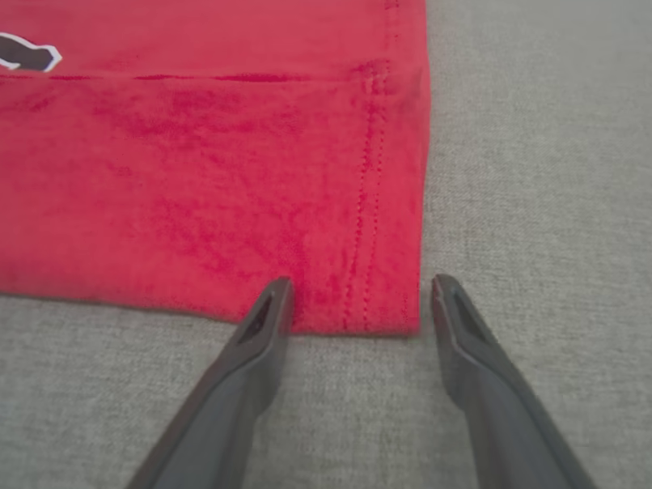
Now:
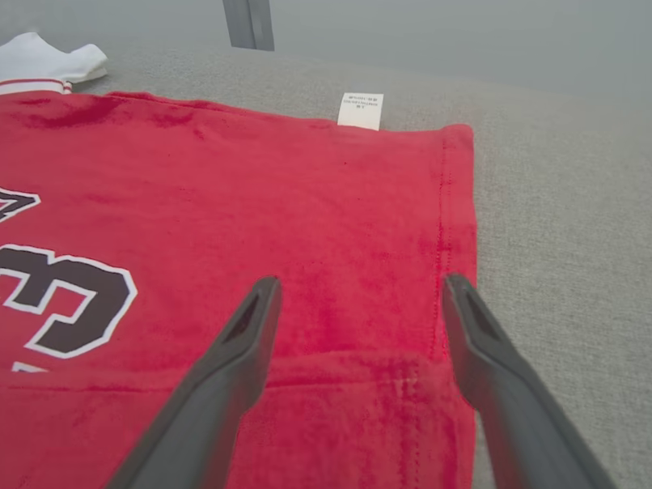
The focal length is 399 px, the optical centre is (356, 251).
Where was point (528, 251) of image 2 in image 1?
[539, 115]
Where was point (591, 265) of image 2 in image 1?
[619, 126]
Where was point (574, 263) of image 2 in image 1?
[598, 125]
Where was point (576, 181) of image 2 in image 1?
[583, 33]
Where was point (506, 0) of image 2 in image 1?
out of view
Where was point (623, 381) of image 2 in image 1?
out of view
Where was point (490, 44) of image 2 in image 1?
out of view
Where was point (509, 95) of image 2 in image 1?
out of view
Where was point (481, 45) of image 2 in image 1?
out of view
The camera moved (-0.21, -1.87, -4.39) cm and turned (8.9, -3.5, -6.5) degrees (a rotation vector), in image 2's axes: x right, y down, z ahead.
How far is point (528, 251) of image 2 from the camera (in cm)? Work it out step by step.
In image 1: (539, 115)
Lens distortion: small
With the camera's turn undone = (539, 115) rotated by (-8.9, 3.5, 6.5) degrees = (573, 200)
Parallax in y = 200 - 251 = -51 px
Pixels from centre = 200 - 251 = -51 px
Depth = (focal length * move down - pixels from centre * move ahead) / parallax = (399 * (-1.87) - (-51) * (-4.39)) / (-51) = (-746.13 - 223.89) / (-51) = -970.02 / (-51) = 19.0 cm
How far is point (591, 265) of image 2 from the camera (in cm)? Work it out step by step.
In image 1: (619, 126)
Lens distortion: small
With the camera's turn undone = (619, 126) rotated by (-8.9, 3.5, 6.5) degrees = (656, 219)
Parallax in x = 656 - 591 = 65 px
Pixels from centre = 656 - 356 = 300 px
Depth = (focal length * move right - pixels from centre * move ahead) / parallax = (399 * (-0.21) - 300 * (-4.39)) / 65 = (-83.79 - (-1317)) / 65 = 1233.21 / 65 = 19.0 cm
